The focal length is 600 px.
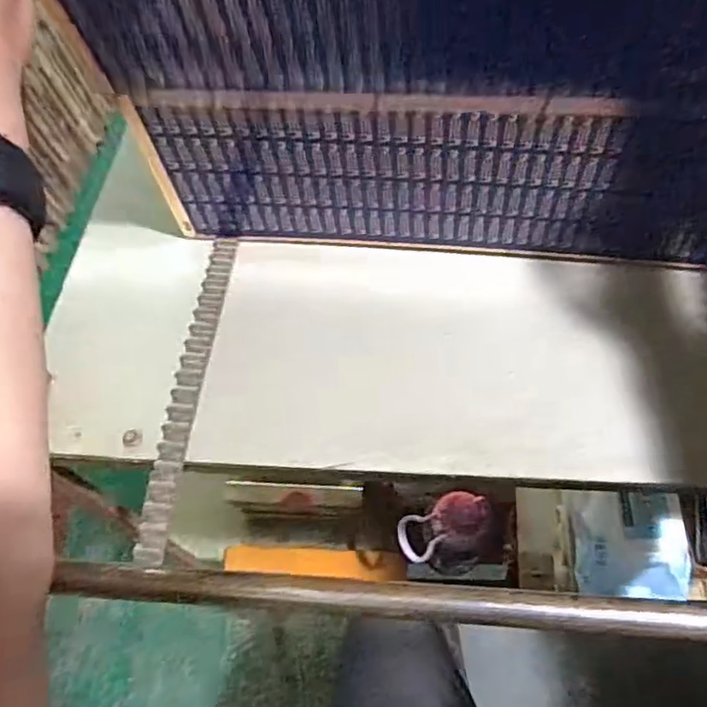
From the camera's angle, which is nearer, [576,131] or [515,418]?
[576,131]

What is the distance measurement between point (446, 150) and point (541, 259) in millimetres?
140

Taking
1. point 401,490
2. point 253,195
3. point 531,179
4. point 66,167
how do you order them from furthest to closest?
point 401,490
point 253,195
point 531,179
point 66,167

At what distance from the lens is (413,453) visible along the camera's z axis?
0.431 metres

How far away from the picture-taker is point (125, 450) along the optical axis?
0.436 metres

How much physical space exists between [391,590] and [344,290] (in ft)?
1.026

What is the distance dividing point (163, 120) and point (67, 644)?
1.069 meters

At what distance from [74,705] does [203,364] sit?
3.162ft

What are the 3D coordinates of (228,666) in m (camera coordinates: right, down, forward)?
(-0.214, 0.555, 1.104)

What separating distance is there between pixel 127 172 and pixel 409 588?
45.8 cm

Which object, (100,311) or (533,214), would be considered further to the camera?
(100,311)

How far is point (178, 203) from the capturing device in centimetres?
48.6

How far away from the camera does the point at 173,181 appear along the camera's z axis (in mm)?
464

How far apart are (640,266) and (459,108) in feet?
0.708

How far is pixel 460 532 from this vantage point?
717mm

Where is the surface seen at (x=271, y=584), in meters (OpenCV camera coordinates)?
(-0.027, 0.080, 0.214)

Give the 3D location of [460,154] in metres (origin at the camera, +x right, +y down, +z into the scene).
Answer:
(0.075, -0.136, 0.405)

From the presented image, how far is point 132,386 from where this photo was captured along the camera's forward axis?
1.596 ft

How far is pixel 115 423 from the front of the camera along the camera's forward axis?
1.509 ft

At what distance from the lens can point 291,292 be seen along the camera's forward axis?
0.493 meters

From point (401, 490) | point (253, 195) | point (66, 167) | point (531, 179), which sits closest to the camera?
point (66, 167)

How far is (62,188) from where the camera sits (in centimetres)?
35.5

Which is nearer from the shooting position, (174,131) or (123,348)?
(174,131)
